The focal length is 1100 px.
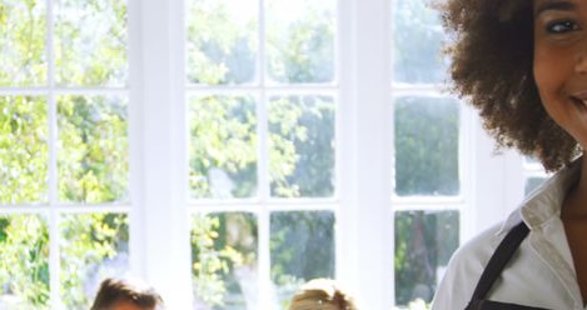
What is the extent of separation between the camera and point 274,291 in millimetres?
4105

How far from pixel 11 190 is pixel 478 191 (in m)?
1.73

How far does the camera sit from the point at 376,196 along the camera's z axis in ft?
13.5

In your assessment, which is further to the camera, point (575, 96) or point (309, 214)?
point (309, 214)

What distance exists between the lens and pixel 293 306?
9.77ft

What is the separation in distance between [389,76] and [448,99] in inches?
10.1

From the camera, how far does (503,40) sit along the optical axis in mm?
1465

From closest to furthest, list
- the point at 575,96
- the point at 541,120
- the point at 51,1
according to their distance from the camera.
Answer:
the point at 575,96
the point at 541,120
the point at 51,1

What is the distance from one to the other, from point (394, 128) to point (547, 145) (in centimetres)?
268

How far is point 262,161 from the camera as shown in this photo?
408cm

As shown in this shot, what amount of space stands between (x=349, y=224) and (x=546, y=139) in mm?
2649

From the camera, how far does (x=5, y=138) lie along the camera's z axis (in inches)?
156

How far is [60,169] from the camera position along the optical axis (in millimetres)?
3979

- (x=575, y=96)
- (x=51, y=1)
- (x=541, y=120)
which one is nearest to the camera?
(x=575, y=96)

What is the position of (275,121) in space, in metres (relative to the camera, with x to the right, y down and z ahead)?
(-0.07, -0.12, 4.10)

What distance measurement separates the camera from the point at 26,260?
3.97m

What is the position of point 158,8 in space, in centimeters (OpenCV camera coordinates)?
(-48, -53, 398)

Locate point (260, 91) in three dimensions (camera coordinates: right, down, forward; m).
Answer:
(-0.12, -0.23, 4.06)

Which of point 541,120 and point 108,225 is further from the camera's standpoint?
point 108,225

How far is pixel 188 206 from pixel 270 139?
0.40m

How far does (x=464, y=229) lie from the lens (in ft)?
13.8

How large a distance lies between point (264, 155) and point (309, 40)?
46 cm
